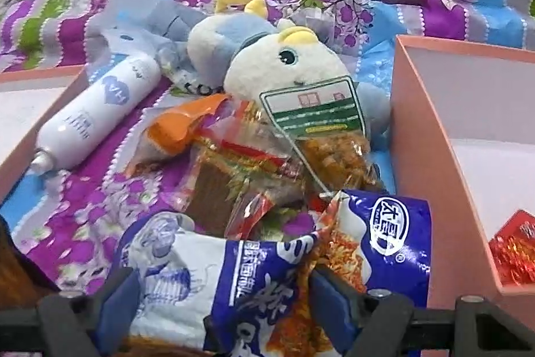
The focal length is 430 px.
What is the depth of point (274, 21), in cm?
62.5
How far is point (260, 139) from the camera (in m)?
0.352
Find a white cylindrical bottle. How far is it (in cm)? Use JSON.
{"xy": [75, 131], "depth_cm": 42.8}
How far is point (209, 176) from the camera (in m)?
0.365
